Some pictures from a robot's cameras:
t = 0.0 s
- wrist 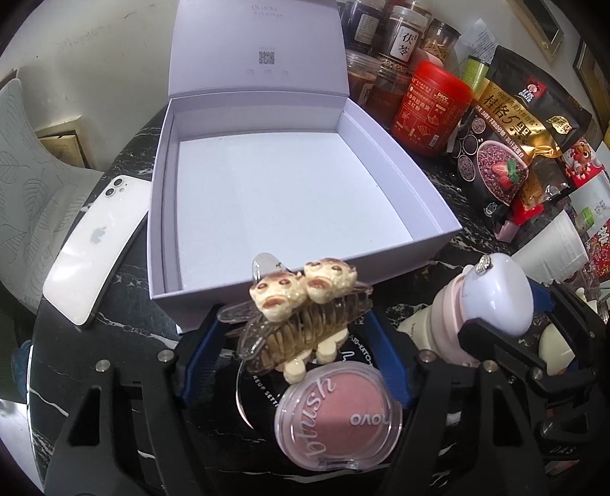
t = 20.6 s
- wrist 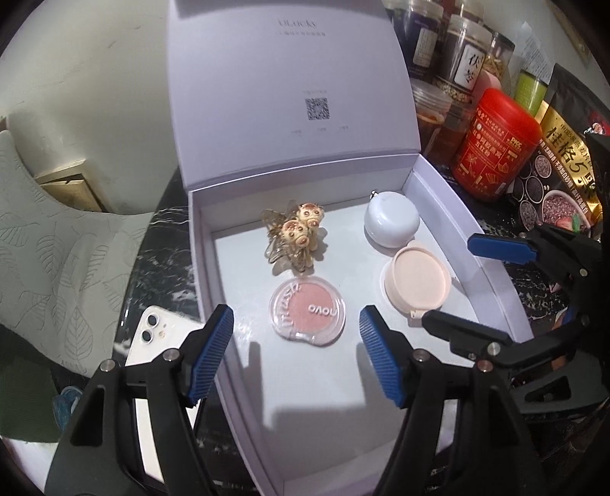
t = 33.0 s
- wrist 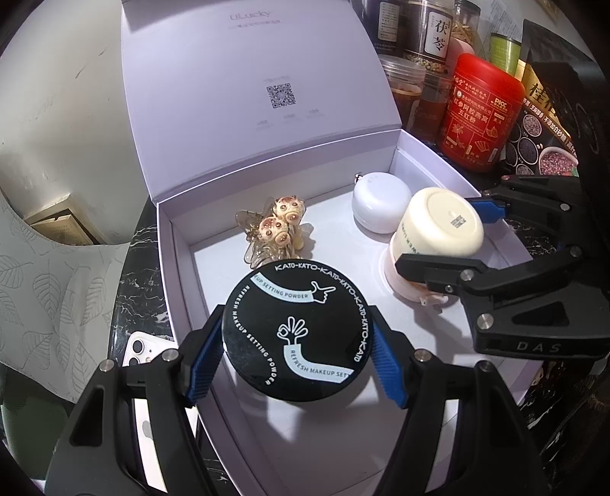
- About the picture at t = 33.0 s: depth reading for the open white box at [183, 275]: 14 centimeters.
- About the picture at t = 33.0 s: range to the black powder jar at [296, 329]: 9 centimeters.
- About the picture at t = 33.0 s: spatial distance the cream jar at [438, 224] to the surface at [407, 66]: 17 centimeters.
